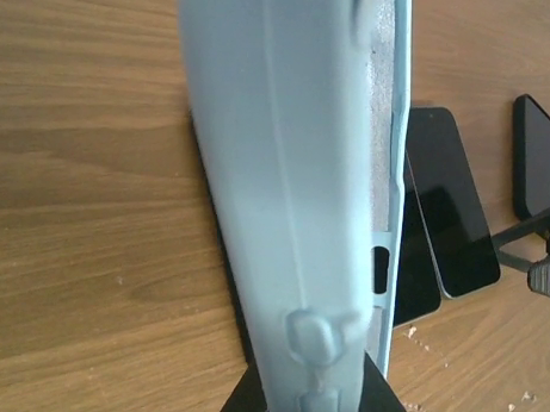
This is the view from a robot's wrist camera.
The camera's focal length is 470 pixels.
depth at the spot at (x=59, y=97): 213 mm
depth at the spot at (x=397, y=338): 291 mm
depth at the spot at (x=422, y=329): 307 mm
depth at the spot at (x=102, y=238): 208 mm
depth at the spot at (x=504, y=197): 413 mm
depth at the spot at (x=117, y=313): 203 mm
